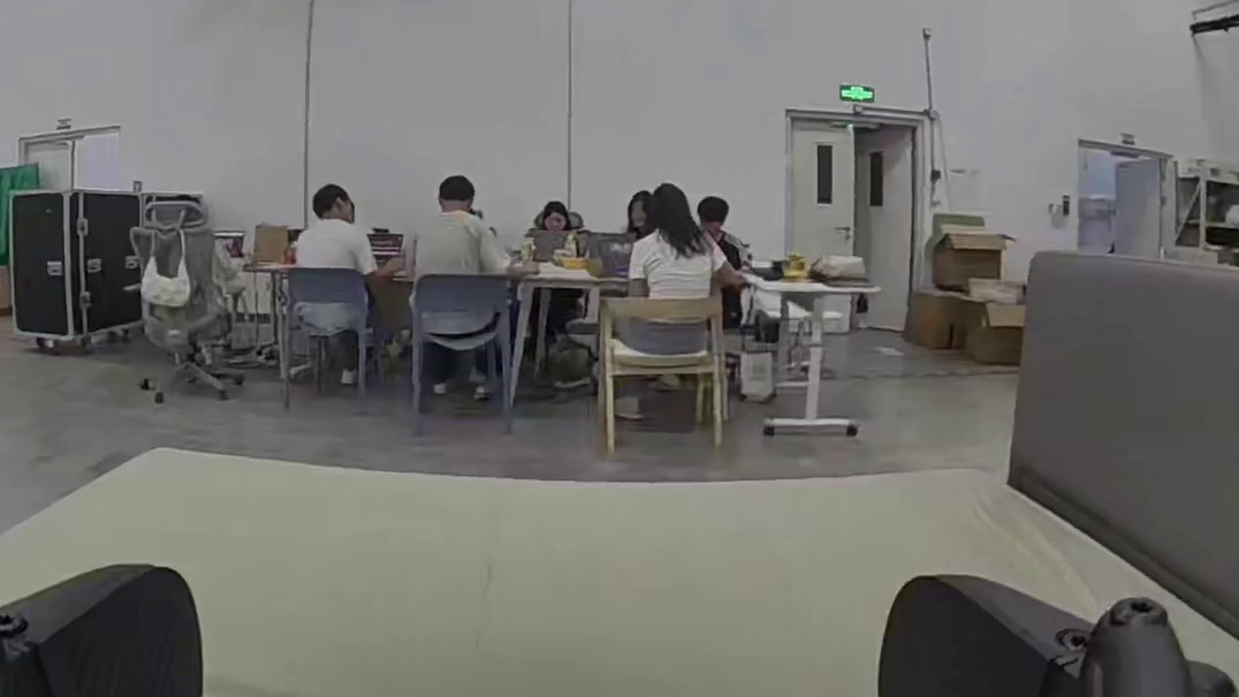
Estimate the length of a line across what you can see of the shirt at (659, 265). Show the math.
Physical size ~ 40.4 cm
Edges: (629, 263), (715, 269)
Size in the image = sqrt((715 - 629)**2 + (269 - 263)**2) = 86 px
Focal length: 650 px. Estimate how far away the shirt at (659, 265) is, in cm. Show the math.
Depth = focal length * physical size / size in the image = 650 * 40.4 / 86 = 305.3 cm
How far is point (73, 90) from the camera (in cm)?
614.0
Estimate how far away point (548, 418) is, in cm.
346.6
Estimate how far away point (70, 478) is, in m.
2.19
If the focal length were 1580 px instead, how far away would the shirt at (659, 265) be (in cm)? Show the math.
Depth = focal length * physical size / size in the image = 1580 * 40.4 / 86 = 742.2 cm
